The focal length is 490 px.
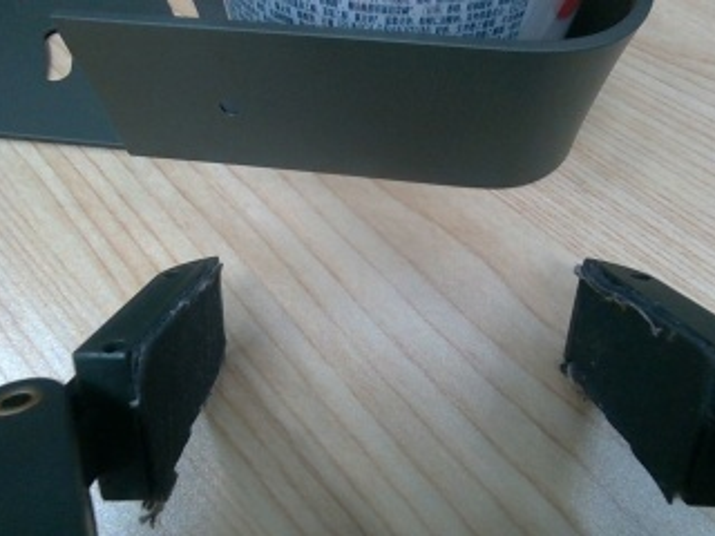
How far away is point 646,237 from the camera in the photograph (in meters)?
0.119

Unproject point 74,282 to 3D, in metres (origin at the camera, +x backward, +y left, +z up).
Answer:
(-0.111, 0.066, -0.003)

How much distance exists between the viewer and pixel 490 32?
0.312 feet

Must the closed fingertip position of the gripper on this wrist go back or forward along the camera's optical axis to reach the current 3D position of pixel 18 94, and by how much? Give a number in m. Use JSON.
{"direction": "forward", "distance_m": 0.024}

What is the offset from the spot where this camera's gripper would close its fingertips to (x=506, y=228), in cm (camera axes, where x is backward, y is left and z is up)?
(-0.7, -3.0, 1.6)

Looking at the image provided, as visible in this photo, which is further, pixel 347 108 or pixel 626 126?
pixel 626 126

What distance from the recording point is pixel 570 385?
10.2 cm

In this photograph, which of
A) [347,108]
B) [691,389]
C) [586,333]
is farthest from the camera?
[347,108]

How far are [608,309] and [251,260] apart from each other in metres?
0.075

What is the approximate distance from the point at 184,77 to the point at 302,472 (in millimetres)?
85

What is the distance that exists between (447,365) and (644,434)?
4.0 centimetres

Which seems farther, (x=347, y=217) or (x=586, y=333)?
(x=347, y=217)

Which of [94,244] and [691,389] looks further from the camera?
[94,244]

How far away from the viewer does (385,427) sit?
0.097m

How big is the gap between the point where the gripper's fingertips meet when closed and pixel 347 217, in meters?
0.023

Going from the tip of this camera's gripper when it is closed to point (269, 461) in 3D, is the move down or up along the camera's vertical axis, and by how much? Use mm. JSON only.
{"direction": "down", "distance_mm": 31}

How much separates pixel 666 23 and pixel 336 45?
128mm

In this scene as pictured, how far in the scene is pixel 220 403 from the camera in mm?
99

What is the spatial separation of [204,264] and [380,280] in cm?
4.3

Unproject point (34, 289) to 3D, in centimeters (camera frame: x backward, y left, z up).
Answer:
(-11.0, 7.5, -0.5)

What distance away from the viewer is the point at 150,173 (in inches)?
4.99

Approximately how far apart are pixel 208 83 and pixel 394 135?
42 mm

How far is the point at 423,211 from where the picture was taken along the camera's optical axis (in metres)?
0.122

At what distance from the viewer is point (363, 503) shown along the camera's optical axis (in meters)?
0.090

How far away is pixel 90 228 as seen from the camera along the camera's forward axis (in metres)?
0.118

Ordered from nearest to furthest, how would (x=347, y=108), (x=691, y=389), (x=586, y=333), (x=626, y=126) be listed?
(x=691, y=389) < (x=586, y=333) < (x=347, y=108) < (x=626, y=126)

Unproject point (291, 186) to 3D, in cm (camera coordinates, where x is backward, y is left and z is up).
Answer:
(-12.5, 1.7, 2.1)
